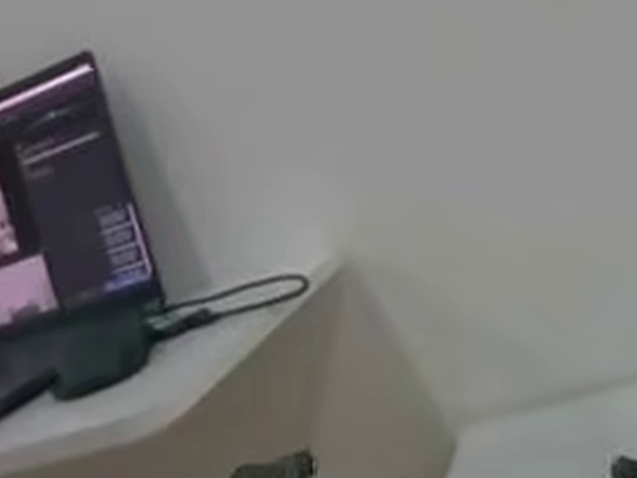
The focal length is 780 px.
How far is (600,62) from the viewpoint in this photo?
2.108 feet

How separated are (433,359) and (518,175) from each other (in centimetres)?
20.1

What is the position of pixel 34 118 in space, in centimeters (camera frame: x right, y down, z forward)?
(-27.4, -11.6, 81.4)

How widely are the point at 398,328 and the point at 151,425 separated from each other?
1.137 ft

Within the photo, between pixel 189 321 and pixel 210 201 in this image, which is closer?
pixel 189 321

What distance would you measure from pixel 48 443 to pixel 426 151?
1.321ft

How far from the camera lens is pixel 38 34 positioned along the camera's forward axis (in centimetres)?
82.1

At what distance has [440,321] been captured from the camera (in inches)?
29.36

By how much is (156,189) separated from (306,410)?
0.901 ft

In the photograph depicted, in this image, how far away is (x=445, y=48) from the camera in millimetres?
686

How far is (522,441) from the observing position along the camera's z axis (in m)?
0.667

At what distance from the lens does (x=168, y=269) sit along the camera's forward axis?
0.834 metres

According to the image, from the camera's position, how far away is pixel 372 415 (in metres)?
0.796

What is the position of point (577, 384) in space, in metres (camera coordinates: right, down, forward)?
(0.247, 0.139, 0.708)

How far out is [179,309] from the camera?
0.706 metres

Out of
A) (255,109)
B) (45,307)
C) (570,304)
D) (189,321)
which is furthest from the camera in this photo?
(45,307)

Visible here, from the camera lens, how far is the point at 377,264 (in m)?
0.755

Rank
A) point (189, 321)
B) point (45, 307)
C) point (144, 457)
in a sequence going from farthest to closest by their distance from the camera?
1. point (144, 457)
2. point (45, 307)
3. point (189, 321)

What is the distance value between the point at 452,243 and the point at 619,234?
15.4 cm

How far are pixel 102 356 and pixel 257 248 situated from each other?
263 millimetres

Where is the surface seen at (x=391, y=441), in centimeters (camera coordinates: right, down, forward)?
(7.7, 21.0, 79.5)

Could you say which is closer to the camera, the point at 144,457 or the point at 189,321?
the point at 189,321

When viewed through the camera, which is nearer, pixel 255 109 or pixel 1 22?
pixel 255 109
